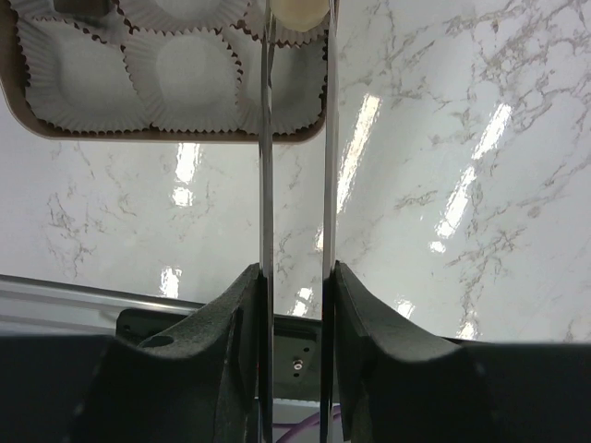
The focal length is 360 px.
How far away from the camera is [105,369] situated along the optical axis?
0.033 m

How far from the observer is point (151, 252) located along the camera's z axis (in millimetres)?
321

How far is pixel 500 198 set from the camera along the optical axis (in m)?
0.332

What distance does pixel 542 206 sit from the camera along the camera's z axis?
341 millimetres

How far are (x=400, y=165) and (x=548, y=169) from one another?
14.1cm

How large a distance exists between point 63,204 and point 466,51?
33.6cm

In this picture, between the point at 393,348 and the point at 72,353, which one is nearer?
the point at 72,353

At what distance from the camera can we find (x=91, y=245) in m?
0.311

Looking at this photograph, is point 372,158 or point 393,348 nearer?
point 393,348

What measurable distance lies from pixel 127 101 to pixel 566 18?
32.3cm

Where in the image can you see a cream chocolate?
[300,12]

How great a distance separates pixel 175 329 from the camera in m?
0.080

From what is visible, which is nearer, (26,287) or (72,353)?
(72,353)

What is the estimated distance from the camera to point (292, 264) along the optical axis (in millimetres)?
343

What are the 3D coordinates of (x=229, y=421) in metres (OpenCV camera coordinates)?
(-0.014, 0.040, 0.072)

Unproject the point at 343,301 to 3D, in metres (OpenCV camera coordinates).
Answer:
(0.012, 0.022, 0.101)

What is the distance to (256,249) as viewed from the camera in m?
0.331

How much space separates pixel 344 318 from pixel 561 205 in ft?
1.143
